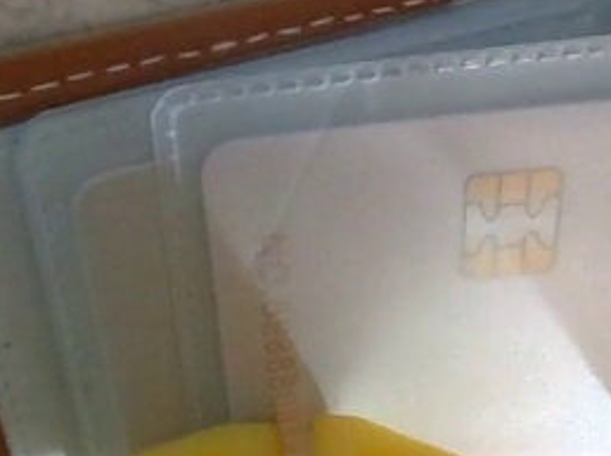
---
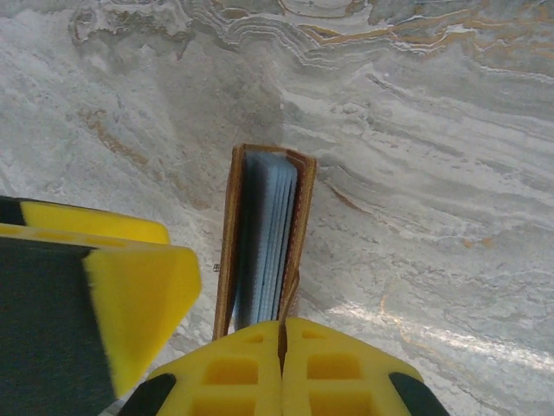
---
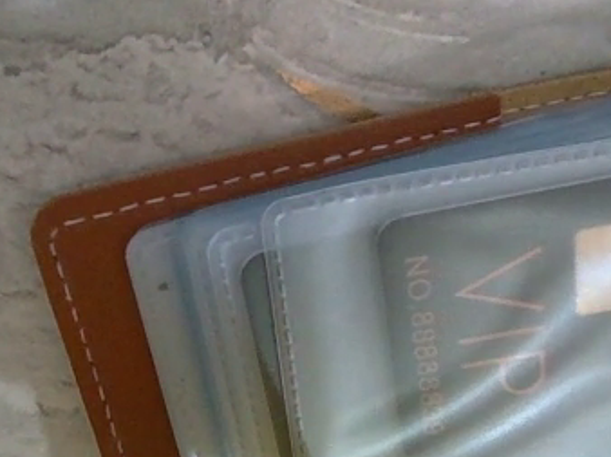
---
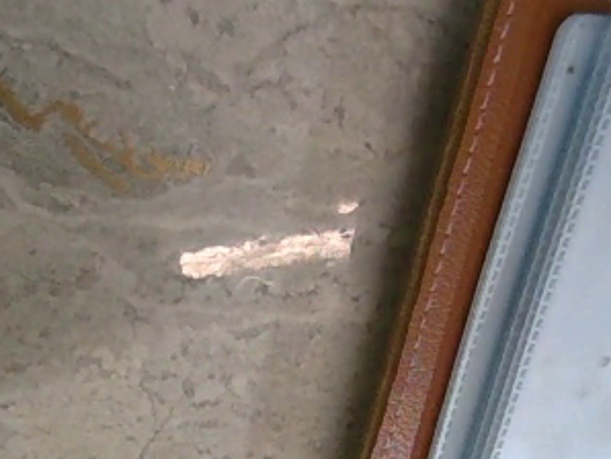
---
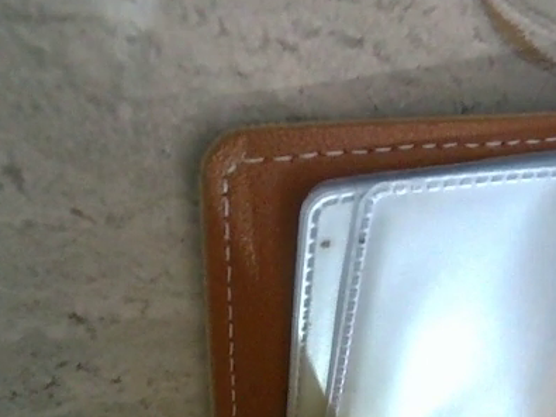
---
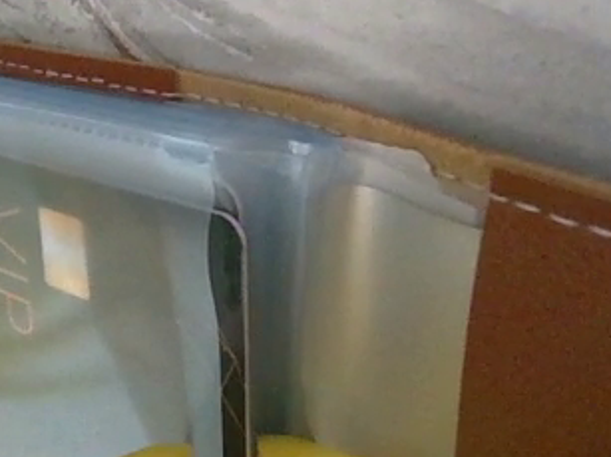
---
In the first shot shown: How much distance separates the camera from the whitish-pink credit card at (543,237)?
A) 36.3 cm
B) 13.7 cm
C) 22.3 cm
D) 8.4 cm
D
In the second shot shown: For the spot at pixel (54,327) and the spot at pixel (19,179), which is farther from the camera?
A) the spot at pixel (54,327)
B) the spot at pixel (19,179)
B
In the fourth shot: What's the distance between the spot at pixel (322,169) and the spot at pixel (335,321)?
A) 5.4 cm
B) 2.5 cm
B
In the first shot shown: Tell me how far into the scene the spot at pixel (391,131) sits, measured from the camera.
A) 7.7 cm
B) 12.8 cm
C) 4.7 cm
A
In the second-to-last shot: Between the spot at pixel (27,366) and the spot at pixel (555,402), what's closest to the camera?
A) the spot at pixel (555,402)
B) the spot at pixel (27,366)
B
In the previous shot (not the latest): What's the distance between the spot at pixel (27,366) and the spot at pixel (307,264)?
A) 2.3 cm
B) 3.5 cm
B
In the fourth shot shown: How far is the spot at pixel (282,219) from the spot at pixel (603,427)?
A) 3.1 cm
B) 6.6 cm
B
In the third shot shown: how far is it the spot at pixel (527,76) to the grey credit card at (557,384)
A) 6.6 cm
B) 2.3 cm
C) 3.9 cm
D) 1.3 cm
C
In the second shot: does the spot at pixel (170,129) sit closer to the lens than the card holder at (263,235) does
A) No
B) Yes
A
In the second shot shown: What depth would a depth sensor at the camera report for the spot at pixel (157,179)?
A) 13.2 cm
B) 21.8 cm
B
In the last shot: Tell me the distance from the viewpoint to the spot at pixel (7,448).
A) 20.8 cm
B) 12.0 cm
B
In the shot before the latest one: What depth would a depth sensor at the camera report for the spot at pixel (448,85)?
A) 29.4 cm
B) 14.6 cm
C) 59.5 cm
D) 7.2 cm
D
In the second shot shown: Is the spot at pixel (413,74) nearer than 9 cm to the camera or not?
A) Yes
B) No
B
